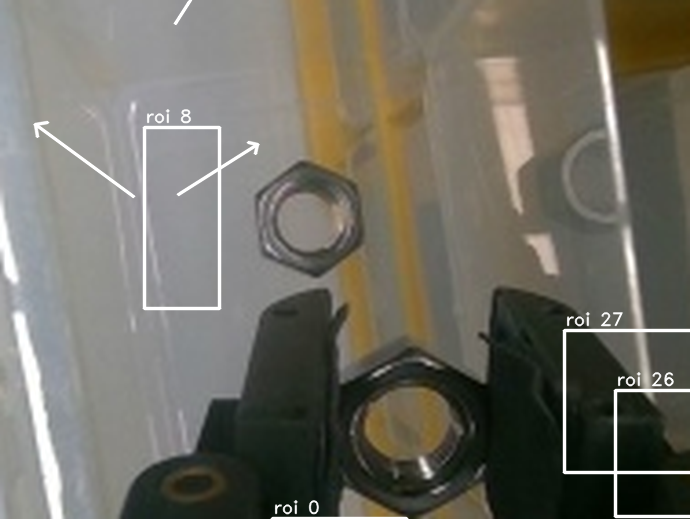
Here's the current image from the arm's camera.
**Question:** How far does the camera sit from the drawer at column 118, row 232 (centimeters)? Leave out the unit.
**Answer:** 37.1

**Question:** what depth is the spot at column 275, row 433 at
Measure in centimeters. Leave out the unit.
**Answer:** 7.7

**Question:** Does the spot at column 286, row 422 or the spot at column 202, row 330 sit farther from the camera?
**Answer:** spot at column 202, row 330

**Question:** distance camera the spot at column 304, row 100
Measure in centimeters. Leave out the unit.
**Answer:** 37.9

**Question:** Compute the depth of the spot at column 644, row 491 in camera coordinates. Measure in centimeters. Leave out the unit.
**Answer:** 7.6

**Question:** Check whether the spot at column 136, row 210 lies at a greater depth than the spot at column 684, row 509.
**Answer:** Yes.

